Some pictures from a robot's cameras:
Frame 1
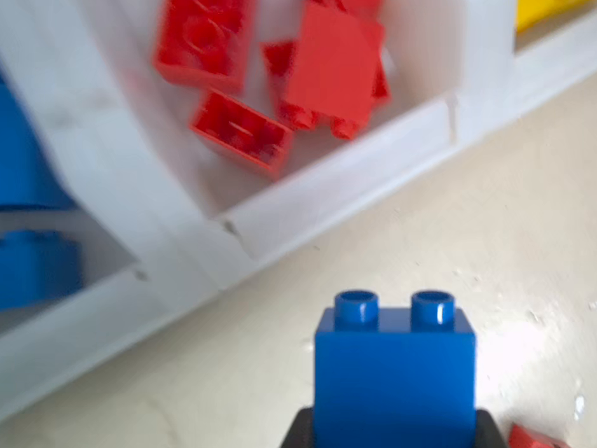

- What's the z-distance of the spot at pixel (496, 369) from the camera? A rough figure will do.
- roughly 19 cm
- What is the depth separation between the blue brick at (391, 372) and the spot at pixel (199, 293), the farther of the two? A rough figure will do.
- roughly 8 cm
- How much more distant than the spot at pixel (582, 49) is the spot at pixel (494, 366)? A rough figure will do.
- roughly 4 cm
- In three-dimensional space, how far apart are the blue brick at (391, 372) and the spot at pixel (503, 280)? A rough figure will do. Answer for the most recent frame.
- roughly 14 cm
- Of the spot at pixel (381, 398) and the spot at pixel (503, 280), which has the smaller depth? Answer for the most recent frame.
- the spot at pixel (381, 398)
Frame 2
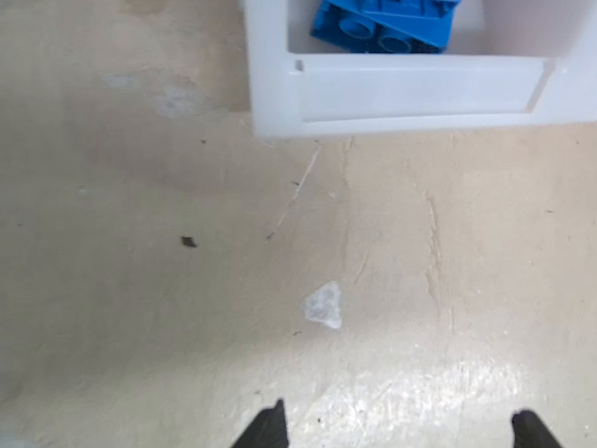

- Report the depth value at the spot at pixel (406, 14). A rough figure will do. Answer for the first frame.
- roughly 16 cm
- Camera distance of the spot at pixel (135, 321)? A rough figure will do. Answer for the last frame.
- roughly 17 cm
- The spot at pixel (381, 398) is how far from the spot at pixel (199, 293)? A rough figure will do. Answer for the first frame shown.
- roughly 9 cm
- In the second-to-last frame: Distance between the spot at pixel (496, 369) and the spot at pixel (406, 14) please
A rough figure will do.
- roughly 15 cm
